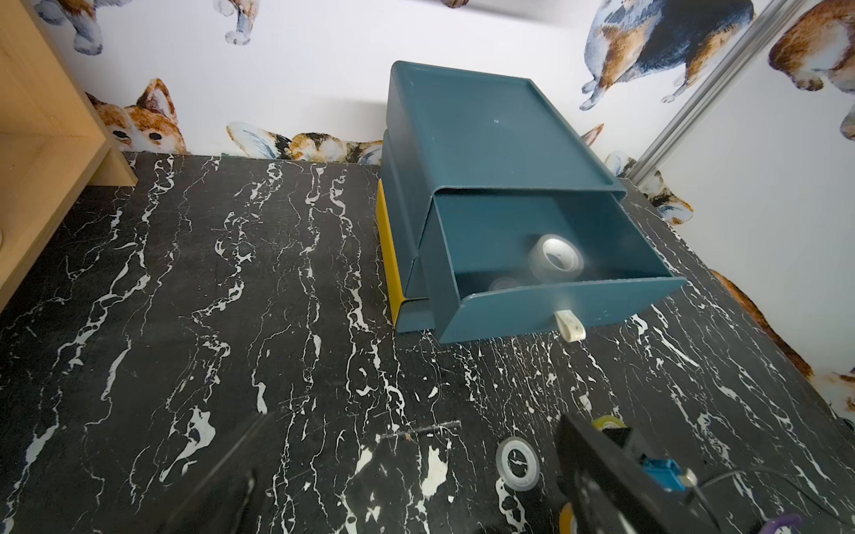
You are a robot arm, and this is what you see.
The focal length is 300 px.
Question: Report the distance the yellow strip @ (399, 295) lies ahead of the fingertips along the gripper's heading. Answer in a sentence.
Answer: Looking down the gripper's axis, the fingertips are behind the yellow strip @ (399, 295) by 231 mm.

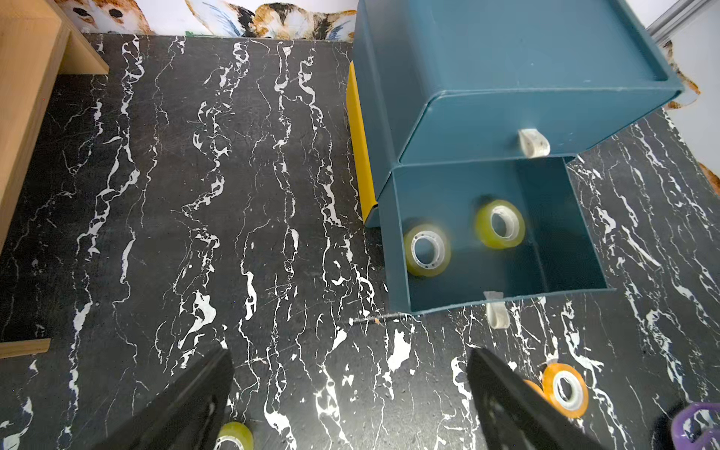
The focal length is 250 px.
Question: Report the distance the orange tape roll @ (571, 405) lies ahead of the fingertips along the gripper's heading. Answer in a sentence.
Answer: Looking down the gripper's axis, the fingertips are behind the orange tape roll @ (571, 405) by 115 mm.

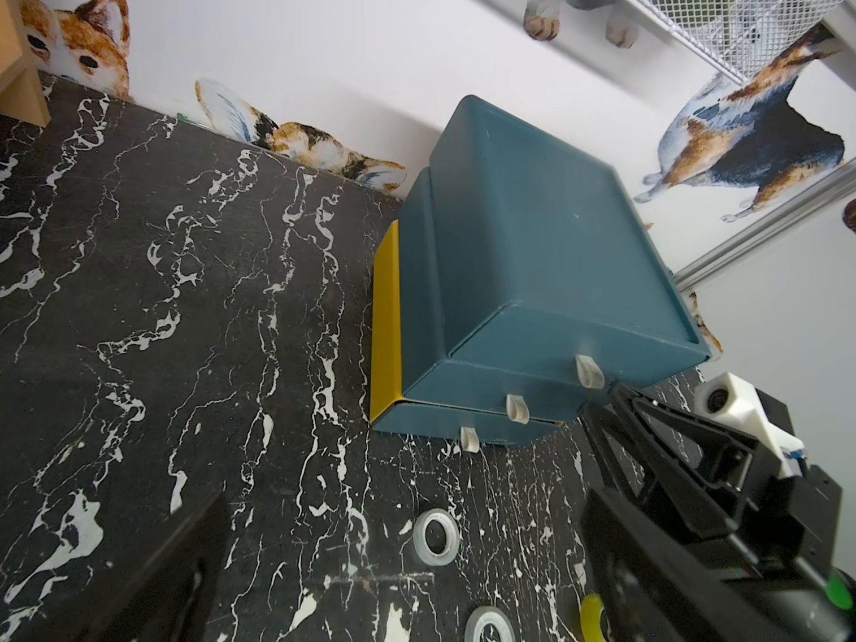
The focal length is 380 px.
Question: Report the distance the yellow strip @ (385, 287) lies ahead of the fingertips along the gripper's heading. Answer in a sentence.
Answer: Looking down the gripper's axis, the fingertips are behind the yellow strip @ (385, 287) by 306 mm.

